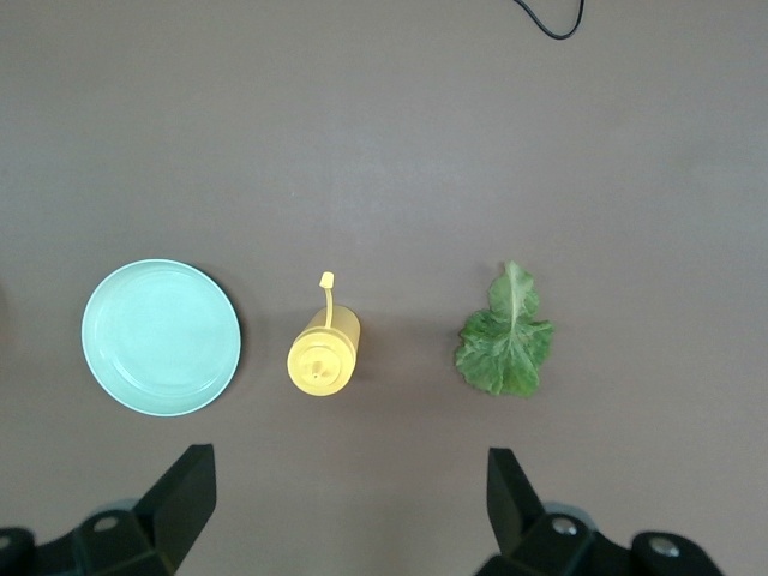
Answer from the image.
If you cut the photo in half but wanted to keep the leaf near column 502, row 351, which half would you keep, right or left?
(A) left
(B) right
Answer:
(B)
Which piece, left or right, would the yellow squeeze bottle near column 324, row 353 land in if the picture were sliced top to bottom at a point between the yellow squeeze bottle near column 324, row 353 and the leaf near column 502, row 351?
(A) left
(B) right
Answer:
(A)
